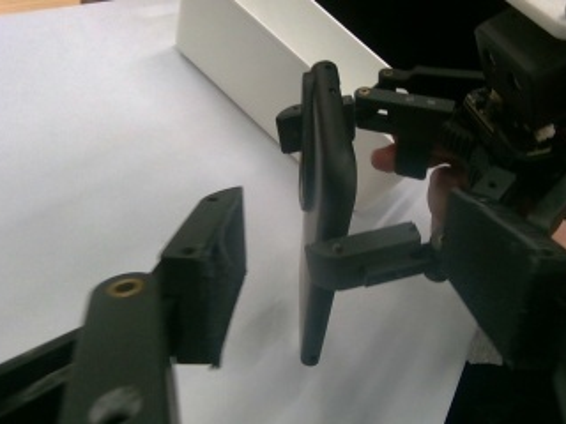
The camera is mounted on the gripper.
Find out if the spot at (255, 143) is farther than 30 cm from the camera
yes
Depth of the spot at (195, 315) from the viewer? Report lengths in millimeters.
about 76 mm
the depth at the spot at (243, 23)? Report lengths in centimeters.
about 32.7 cm
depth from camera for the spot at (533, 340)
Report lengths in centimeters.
about 7.3 cm
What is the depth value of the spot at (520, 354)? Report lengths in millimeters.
about 74 mm
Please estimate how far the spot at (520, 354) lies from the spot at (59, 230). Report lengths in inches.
about 10.6 in
